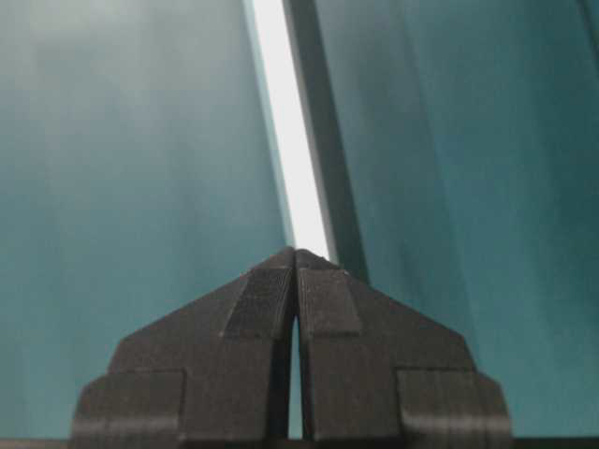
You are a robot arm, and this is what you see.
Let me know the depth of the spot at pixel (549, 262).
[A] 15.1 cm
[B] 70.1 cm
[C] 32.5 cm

C

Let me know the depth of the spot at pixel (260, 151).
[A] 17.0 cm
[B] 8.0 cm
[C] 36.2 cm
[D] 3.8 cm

C

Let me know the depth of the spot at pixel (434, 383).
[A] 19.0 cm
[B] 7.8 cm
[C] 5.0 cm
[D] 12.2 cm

B

